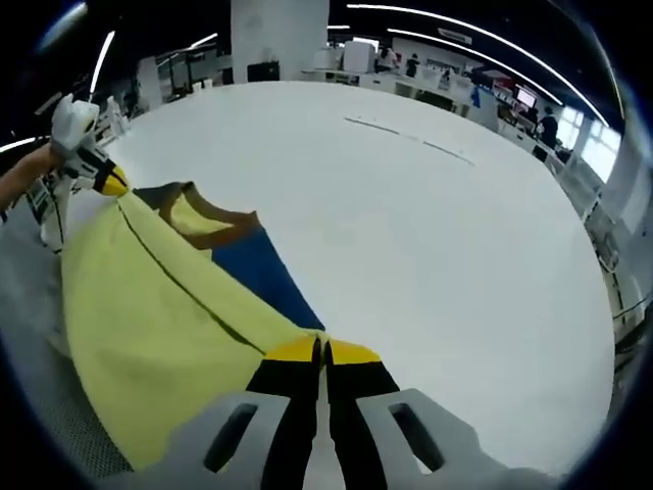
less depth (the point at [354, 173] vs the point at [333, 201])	point at [333, 201]
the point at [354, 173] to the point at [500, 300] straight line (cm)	21.3
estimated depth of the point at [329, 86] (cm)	78.7
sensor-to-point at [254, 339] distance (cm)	12.0
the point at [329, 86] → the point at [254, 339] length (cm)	102.8
